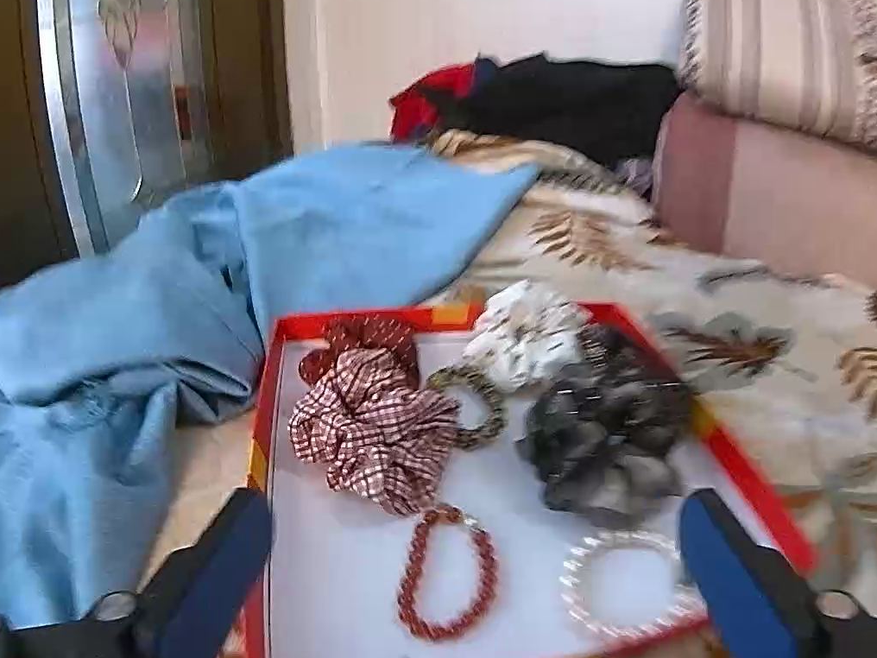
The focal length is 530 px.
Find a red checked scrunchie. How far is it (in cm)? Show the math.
Pixel: (378, 433)
Edges: (315, 385), (439, 479)
Size in the image = sqrt((439 - 315)^2 + (479 - 385)^2) = 156 px
Real size: about 8.3 cm
Distance from the camera = focal length * real size / size in the image = 530 * 8.3 / 156 = 28.2 cm
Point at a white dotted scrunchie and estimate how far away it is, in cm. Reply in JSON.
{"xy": [529, 333], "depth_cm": 36.2}
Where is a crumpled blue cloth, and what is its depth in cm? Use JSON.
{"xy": [136, 355], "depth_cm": 28.5}
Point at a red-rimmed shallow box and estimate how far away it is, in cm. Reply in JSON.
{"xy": [744, 479], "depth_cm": 27.1}
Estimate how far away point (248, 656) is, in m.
0.17
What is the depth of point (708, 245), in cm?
65.5
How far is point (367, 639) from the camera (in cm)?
20.1
